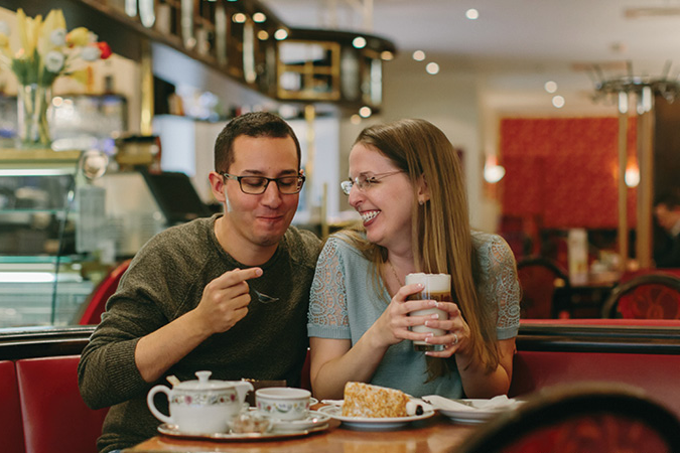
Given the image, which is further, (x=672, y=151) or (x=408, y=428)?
(x=672, y=151)

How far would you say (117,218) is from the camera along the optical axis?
3.60 metres

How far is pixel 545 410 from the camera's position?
785 mm

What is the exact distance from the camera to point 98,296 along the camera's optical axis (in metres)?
2.69

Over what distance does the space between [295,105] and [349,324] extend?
24.0 ft

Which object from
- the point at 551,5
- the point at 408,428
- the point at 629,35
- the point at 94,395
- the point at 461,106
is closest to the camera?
the point at 408,428

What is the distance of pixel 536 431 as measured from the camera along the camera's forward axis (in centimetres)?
79

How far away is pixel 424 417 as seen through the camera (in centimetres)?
142

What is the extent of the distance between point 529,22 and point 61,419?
943 centimetres

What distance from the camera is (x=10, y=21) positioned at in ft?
22.4

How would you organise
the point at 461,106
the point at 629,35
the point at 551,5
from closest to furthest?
the point at 551,5 < the point at 629,35 < the point at 461,106

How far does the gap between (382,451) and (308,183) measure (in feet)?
31.4

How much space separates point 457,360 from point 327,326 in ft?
1.06

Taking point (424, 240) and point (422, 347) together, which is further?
point (424, 240)

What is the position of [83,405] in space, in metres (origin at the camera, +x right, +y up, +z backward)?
(-0.67, -0.46, -2.03)

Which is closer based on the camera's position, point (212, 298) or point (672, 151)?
point (212, 298)

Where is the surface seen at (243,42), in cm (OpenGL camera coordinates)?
(-92, 174, -745)

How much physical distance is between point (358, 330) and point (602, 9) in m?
8.88

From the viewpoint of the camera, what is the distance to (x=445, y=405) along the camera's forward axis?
149cm

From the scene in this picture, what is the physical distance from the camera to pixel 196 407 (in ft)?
4.34

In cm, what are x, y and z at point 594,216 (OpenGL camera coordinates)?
(575, 22, -1782)

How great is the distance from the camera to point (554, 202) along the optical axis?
709 inches

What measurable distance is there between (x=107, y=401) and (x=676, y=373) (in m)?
1.30
